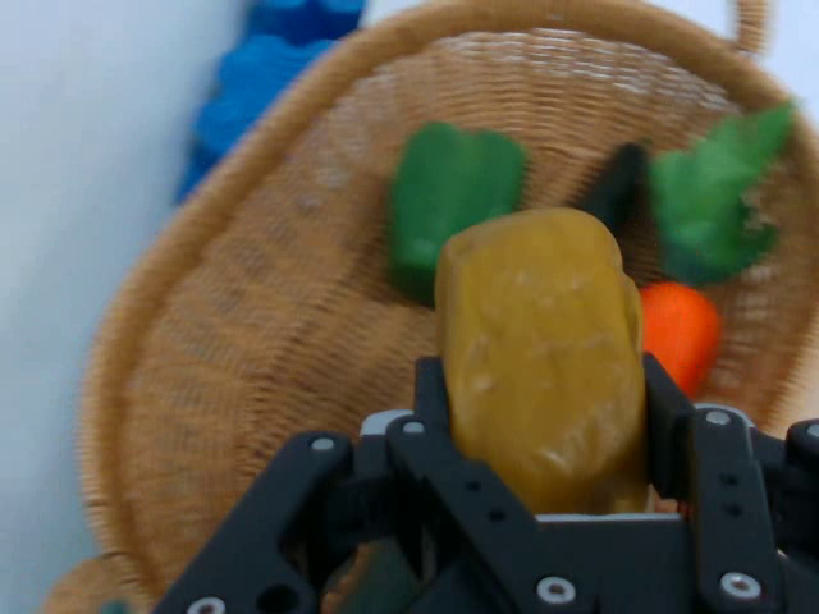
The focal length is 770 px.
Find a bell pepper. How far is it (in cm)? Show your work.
Location: (458, 179)
Edge pixels: (421, 300), (475, 132)
Span in pixels = √((475 - 421)² + (300 - 132)²) = 176 px
Physical span ≈ 8.7 cm
Distance from the camera = focal length × physical span / span in pixels = 770 × 8.7 / 176 = 38.1 cm
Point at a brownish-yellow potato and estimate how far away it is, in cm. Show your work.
Location: (539, 301)
Edge pixels: (444, 366), (640, 358)
Span in pixels = √((640 - 444)² + (366 - 358)²) = 196 px
Physical span ≈ 4.2 cm
Distance from the camera = focal length × physical span / span in pixels = 770 × 4.2 / 196 = 16.5 cm
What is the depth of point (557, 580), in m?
0.097
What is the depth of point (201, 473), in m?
0.357
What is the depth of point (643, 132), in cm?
41.2
